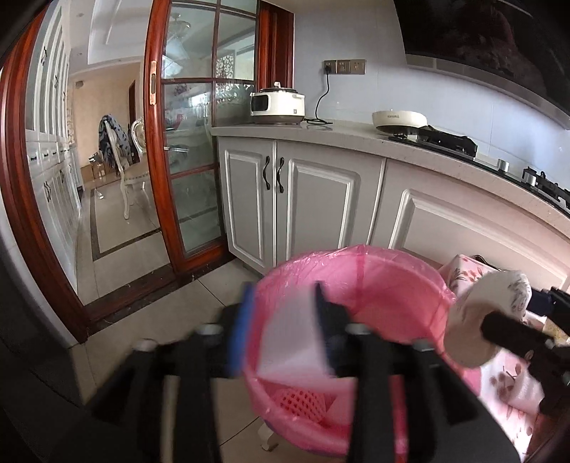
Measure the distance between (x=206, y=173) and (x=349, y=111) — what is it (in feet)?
2.81

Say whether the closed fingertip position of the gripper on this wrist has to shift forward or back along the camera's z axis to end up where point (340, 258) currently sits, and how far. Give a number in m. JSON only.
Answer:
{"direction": "forward", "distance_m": 0.148}

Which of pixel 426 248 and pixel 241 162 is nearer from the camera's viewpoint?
pixel 426 248

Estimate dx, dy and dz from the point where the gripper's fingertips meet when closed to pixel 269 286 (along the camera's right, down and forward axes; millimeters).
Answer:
(-16, 21, 101)

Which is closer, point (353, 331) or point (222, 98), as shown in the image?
point (353, 331)

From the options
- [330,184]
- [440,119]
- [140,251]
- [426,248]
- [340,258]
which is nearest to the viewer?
[340,258]

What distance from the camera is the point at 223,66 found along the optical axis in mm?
927

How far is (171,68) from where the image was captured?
2.383ft

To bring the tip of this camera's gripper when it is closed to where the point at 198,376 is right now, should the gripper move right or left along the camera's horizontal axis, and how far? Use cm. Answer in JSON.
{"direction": "left", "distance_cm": 2.7}

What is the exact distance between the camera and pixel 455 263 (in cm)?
38.8

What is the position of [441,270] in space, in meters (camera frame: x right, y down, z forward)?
(0.387, 0.090, 0.435)

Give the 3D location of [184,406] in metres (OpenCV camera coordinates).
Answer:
(-0.028, 0.048, 0.042)

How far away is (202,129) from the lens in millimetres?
1022

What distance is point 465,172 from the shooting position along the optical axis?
1.108ft

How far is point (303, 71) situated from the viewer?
106.2 centimetres

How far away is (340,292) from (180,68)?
3.844ft

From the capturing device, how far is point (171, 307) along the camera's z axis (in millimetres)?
981

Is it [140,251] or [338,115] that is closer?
[338,115]

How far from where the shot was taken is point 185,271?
3.947 feet

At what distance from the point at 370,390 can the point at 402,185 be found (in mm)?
536

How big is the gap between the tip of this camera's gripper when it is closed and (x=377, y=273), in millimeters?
194

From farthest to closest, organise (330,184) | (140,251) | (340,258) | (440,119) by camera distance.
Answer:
(140,251)
(440,119)
(330,184)
(340,258)

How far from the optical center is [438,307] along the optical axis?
0.20m

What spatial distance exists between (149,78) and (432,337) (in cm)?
120.5

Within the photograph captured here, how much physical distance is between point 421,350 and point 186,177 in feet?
3.95

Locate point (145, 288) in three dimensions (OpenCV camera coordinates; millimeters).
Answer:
(-815, 317, 1081)

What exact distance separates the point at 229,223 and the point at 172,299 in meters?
0.52
